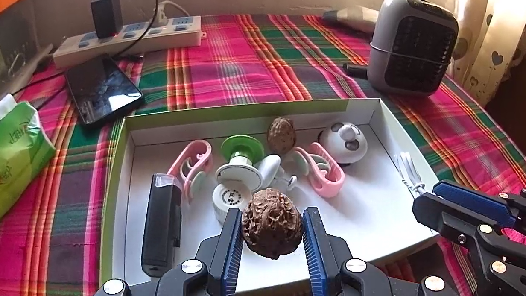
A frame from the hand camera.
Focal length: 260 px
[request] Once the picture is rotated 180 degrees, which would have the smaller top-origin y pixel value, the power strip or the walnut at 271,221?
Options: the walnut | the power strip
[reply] the walnut
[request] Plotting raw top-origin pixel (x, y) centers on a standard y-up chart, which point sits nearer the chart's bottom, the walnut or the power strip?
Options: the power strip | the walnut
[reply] the power strip
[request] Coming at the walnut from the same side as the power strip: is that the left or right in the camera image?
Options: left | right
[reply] left
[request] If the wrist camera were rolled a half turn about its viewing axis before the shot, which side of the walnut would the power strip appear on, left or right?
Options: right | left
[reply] right
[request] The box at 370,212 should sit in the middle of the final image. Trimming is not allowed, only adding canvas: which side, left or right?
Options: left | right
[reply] right
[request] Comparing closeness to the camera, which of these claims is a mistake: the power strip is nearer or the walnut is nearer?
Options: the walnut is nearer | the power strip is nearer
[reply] the power strip is nearer
